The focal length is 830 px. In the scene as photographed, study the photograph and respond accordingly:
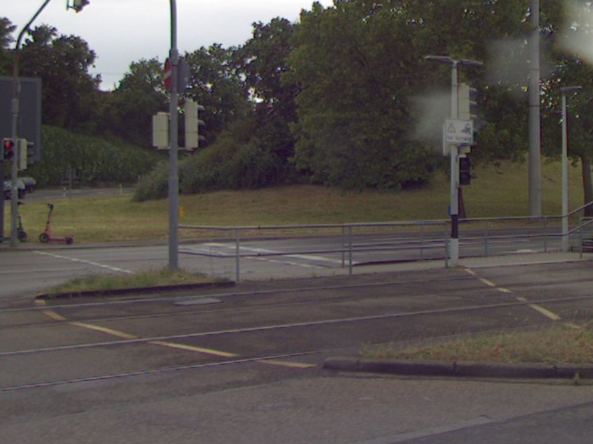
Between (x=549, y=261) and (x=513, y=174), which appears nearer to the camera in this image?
(x=549, y=261)

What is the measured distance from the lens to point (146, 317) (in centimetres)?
916

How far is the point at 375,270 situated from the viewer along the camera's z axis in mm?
14836

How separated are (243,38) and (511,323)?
68.6 meters

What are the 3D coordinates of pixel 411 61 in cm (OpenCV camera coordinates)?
(557, -750, 4004)

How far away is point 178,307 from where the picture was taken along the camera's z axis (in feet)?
34.4

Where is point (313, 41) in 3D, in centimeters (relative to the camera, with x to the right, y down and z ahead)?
(84, -872, 4124)

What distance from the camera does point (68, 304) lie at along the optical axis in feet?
35.0

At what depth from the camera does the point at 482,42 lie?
3966 cm

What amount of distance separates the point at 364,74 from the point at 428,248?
27.4 m

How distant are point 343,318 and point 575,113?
158 feet

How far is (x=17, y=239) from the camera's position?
24.6 m

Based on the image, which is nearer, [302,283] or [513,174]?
[302,283]

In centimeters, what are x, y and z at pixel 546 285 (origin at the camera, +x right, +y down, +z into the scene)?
(370, 90, 1243)

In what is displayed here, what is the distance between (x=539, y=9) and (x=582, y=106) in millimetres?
6732

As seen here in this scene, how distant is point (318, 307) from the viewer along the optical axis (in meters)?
10.1

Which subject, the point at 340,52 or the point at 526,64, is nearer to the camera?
the point at 526,64

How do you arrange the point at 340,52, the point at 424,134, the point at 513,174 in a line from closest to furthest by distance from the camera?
the point at 424,134 → the point at 340,52 → the point at 513,174

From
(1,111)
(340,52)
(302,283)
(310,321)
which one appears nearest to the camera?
(310,321)

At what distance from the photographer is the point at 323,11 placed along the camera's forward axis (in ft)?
136

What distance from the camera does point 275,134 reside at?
61.0 m

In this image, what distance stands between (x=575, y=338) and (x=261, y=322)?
3.32 m

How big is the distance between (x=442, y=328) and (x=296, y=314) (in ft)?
5.82
